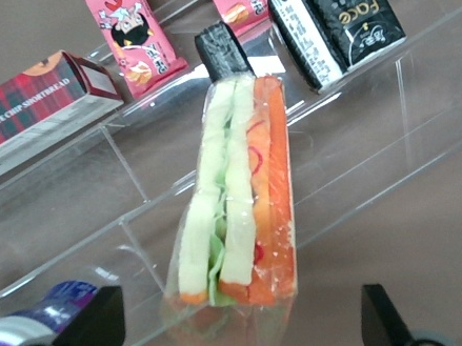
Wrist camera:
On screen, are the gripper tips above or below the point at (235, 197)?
Below
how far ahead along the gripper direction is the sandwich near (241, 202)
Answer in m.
0.040
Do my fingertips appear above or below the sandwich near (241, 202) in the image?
Below
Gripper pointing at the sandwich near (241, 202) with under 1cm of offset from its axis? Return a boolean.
False
